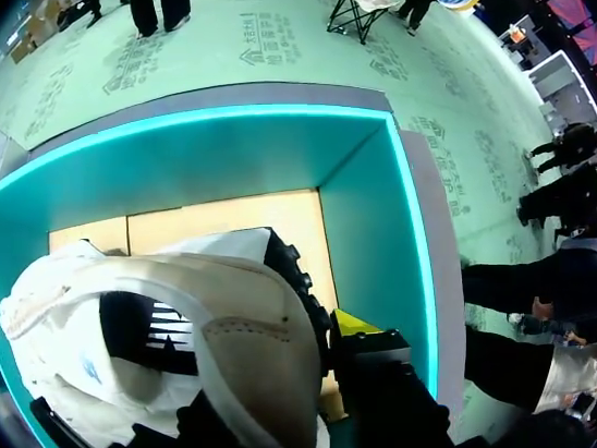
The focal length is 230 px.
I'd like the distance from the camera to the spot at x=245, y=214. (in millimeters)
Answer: About 225 mm.
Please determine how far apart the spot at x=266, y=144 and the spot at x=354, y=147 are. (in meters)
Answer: About 0.064 m.
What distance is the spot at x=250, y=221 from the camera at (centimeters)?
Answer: About 22.6 cm.
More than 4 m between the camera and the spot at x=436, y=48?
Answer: Nope.
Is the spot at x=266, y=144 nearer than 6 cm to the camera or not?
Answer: Nope.
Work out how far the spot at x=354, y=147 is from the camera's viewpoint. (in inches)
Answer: About 6.1 in.
